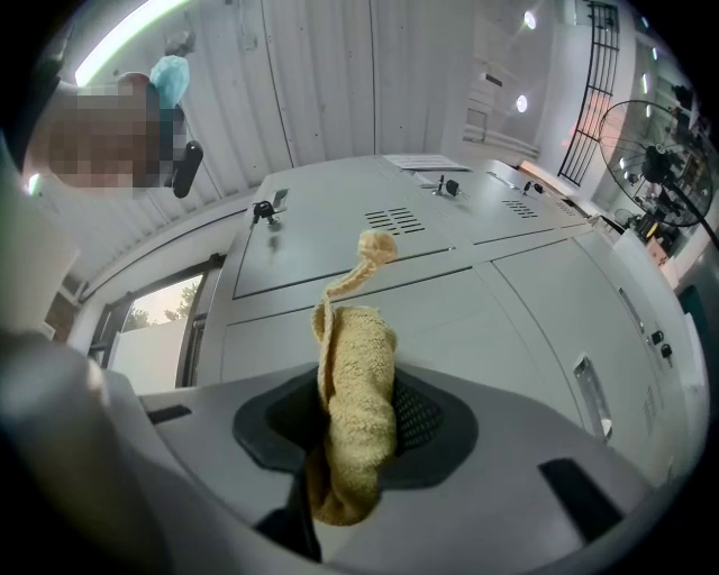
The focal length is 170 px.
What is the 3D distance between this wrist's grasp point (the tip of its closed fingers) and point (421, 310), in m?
0.076

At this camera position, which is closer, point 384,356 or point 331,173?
point 384,356

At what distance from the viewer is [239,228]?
24.5 cm

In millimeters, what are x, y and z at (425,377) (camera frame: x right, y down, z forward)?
(36, 52, 82)

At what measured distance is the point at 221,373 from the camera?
0.112 metres

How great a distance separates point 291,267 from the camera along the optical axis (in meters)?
0.180

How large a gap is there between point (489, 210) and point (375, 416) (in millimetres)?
339

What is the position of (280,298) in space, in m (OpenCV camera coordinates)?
(-0.077, 0.014, 0.156)

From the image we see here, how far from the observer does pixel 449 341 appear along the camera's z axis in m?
0.121

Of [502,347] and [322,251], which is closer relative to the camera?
[502,347]

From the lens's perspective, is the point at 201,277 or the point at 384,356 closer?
the point at 384,356

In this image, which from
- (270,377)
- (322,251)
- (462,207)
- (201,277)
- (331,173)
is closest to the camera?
(270,377)

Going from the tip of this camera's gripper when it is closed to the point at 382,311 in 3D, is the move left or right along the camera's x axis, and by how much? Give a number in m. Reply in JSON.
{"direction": "right", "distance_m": 0.027}

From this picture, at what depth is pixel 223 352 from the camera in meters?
0.124

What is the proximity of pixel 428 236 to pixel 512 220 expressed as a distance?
0.612 feet

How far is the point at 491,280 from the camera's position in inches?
6.08

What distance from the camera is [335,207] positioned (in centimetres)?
25.5

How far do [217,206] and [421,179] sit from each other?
165.2 centimetres

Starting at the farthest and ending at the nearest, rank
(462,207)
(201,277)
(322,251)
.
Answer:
(201,277), (462,207), (322,251)

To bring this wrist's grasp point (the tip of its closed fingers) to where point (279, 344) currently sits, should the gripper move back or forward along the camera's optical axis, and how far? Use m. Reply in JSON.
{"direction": "forward", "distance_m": 0.022}

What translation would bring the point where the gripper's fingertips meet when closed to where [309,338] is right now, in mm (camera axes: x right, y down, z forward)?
(-33, -8, 24)

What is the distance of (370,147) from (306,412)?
1.721 metres

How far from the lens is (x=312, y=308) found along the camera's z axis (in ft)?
0.485

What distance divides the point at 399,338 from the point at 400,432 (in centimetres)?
6.6

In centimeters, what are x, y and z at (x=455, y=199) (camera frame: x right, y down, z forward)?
(17.3, -15.1, 26.2)

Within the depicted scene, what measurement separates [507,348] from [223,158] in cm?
188.2

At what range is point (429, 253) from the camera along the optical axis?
183 mm
